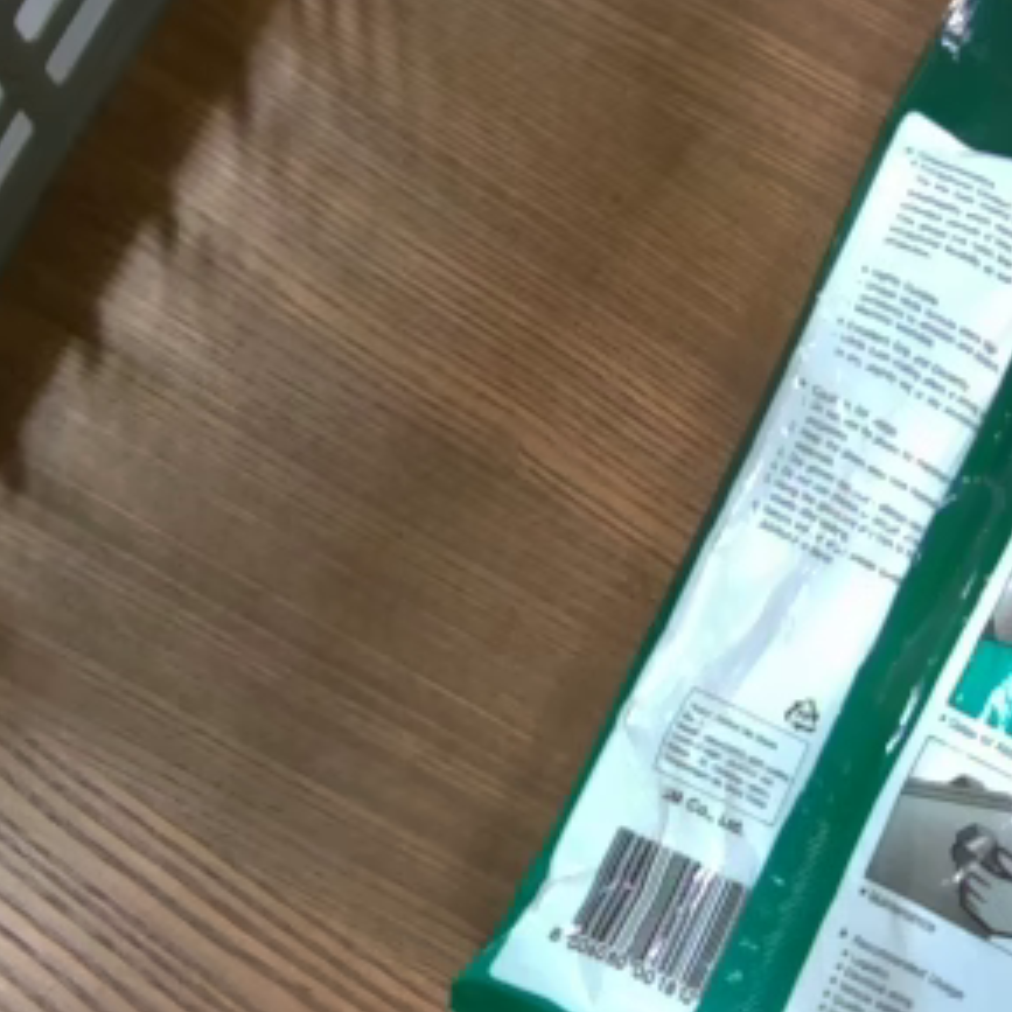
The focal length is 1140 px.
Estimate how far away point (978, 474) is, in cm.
28.1
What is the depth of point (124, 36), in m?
0.269
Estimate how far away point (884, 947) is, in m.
0.272
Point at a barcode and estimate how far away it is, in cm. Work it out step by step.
Pixel: (660, 915)
Edges: (594, 884), (724, 946)
Apparent size = √((724 - 594)² + (946 - 884)²) = 144 px
True size ≈ 3.5 cm
Distance from the camera = focal length · true size / apparent size = 1140 · 3.5 / 144 = 27.7 cm
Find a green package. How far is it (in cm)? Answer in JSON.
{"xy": [775, 957], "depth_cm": 27.0}
